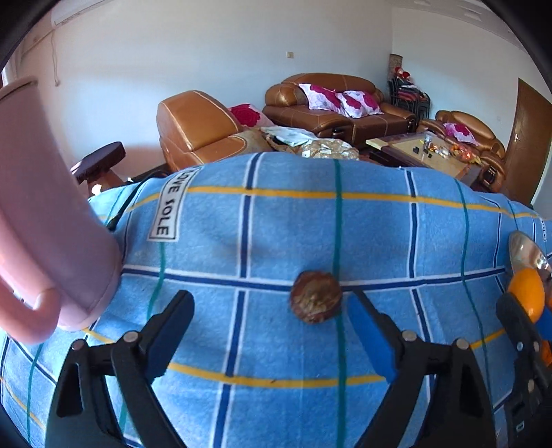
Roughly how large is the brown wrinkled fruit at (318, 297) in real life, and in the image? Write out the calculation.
Physical size ≈ 3.9 cm
Edge pixels: (289, 297), (342, 297)
Apparent size = 342 - 289 = 53 px
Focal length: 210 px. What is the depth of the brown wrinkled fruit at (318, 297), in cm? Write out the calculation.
Distance = focal length * physical size / apparent size = 210 * 3.9 / 53 = 15.5 cm
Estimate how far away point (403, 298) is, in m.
0.153
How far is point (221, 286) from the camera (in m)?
0.167
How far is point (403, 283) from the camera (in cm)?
16.2
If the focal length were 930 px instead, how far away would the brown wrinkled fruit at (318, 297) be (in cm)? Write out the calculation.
Distance = focal length * physical size / apparent size = 930 * 3.9 / 53 = 68.4 cm
